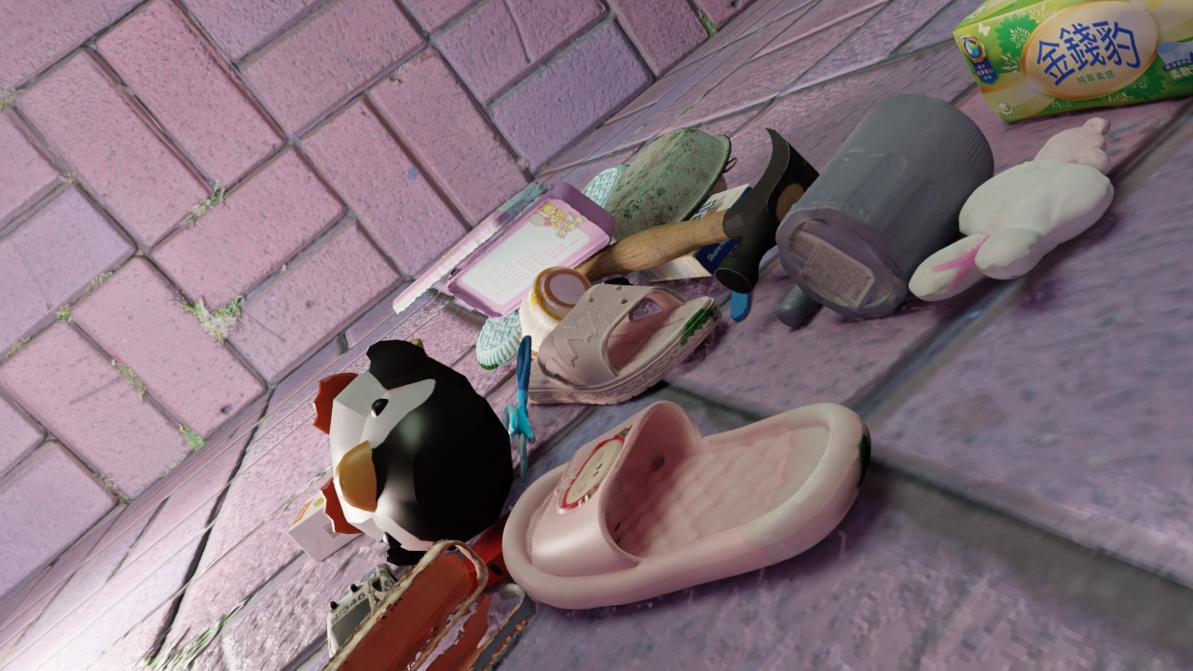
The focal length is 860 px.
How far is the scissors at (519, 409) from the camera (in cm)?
65.1
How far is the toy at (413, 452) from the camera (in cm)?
56.1
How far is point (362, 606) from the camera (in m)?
0.532
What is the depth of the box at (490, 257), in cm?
80.0
